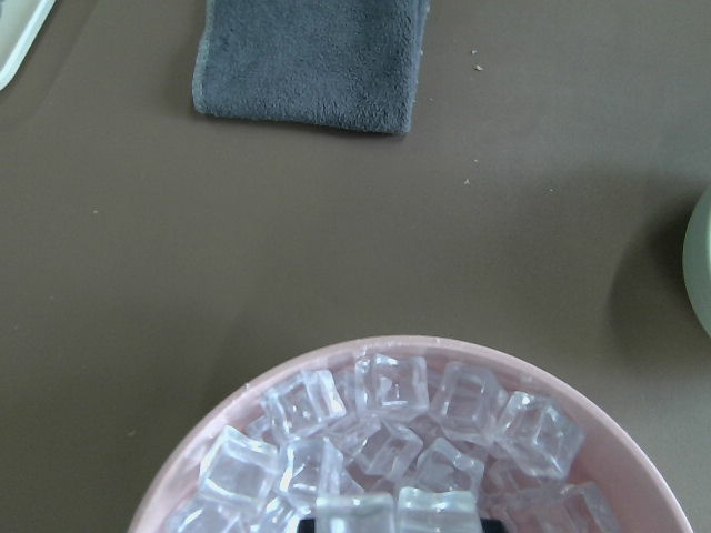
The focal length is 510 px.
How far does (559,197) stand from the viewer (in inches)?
11.22

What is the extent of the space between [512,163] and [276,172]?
0.133 m

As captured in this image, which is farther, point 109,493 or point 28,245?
point 28,245

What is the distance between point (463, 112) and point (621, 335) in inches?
5.89

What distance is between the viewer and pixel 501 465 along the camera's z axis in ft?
0.686

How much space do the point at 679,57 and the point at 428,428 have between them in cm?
25.8

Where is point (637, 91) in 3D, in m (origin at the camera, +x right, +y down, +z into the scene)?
(0.160, -0.099, 0.292)

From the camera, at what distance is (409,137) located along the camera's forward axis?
11.49 inches

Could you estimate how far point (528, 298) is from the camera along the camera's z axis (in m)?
0.278

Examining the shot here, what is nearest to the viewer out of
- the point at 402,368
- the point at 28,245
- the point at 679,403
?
the point at 402,368

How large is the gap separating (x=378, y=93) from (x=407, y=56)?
0.086 ft

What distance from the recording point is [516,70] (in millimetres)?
296

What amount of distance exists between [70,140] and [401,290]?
8.24 inches

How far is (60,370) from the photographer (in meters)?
0.278

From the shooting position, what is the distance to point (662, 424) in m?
0.266

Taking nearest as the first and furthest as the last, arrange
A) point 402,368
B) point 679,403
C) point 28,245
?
point 402,368 → point 679,403 → point 28,245

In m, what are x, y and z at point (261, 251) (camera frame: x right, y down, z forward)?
(-0.053, -0.007, 0.285)

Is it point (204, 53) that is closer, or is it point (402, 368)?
point (402, 368)

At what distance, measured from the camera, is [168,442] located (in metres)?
0.272

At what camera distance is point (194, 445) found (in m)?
0.166

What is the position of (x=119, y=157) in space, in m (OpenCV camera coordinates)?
(-0.136, -0.062, 0.295)

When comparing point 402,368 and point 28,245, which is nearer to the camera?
point 402,368

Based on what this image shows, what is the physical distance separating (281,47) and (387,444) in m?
0.220
